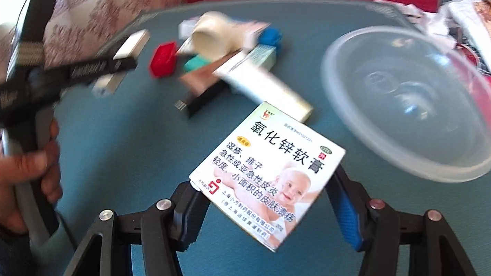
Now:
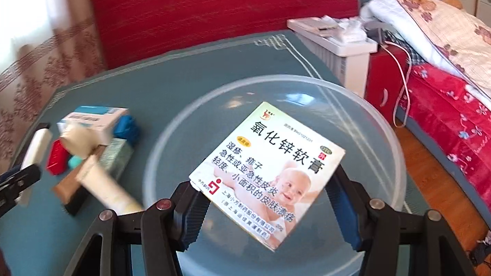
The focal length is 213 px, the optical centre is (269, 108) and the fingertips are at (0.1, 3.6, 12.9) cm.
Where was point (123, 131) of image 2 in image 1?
[273, 39]
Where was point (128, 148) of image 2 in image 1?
[273, 57]
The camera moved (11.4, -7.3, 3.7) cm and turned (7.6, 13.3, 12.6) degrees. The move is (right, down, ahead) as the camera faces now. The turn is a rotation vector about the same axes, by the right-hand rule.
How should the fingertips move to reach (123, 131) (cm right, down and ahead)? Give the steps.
Match in image 1: (273, 39)
Lens distortion: too large to triangulate
Depth ~ 22.0 cm
Right of the camera ~ -18.3 cm
Down from the camera ~ 2.9 cm
From the fingertips = (right, down, depth) - fingertips = (-18.3, 2.9, 22.0) - (0.1, 3.6, 12.9) = (-18.4, -0.7, 9.1) cm
Would the fingertips close on that exact spot? no
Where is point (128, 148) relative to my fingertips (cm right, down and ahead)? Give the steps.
Match in image 1: (273, 57)
Lens distortion: too large to triangulate
Depth ~ 22.1 cm
Right of the camera ~ -17.7 cm
Down from the camera ~ 4.9 cm
From the fingertips = (right, down, depth) - fingertips = (-17.7, 4.9, 22.1) - (0.1, 3.6, 12.9) = (-17.8, 1.3, 9.2) cm
Would the fingertips close on that exact spot? no
